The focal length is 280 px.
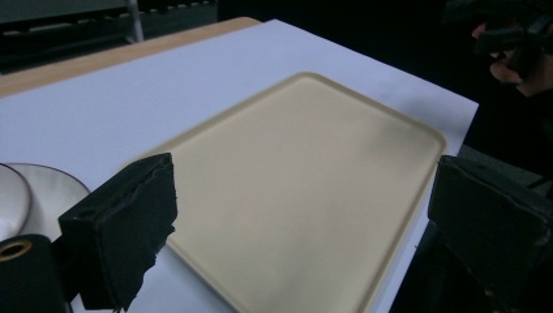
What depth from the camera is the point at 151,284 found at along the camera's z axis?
8.80 inches

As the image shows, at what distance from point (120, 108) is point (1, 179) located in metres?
0.197

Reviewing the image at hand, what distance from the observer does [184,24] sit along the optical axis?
207.8 cm

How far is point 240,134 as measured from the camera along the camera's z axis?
14.48 inches

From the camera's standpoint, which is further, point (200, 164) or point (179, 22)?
point (179, 22)

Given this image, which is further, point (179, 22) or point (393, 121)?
point (179, 22)

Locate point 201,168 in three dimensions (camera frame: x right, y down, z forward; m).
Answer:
(-0.084, 0.013, 0.316)

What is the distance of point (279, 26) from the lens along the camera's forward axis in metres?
0.685

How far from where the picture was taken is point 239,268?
0.242m

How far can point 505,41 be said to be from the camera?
301 millimetres

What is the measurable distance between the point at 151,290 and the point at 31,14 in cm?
183.5

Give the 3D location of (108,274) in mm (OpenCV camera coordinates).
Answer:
(-37, 26, 62)

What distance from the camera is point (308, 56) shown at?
0.582m

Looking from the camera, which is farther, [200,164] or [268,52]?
[268,52]

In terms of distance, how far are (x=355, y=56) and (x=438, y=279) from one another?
0.487 m

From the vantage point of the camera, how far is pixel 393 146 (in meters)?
0.399

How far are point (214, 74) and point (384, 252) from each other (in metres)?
0.370

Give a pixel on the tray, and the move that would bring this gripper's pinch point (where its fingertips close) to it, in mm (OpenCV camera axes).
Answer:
(300, 162), offset (20, -1, 235)
